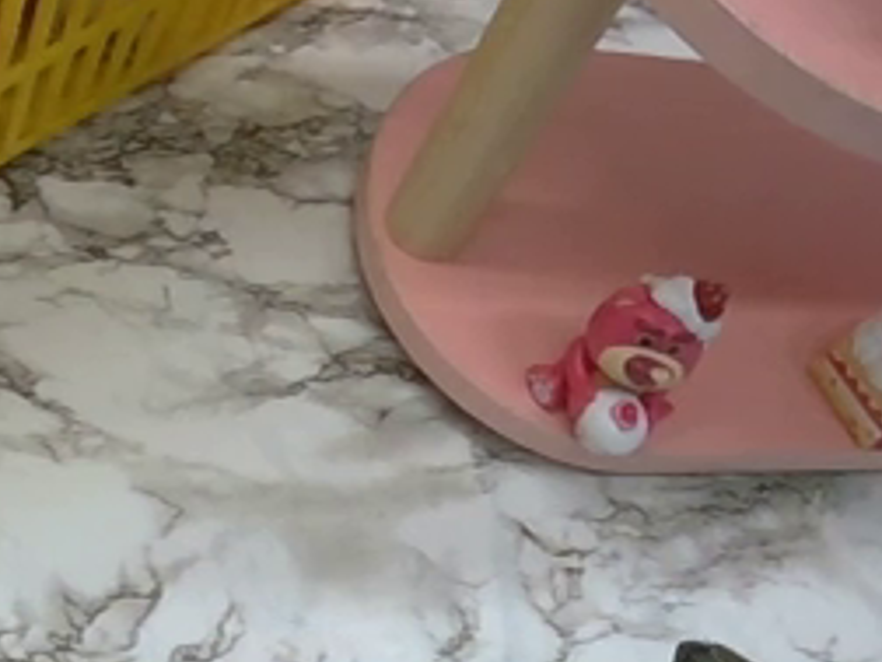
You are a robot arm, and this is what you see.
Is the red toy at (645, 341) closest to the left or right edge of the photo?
Right
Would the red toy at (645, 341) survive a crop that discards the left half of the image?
Yes
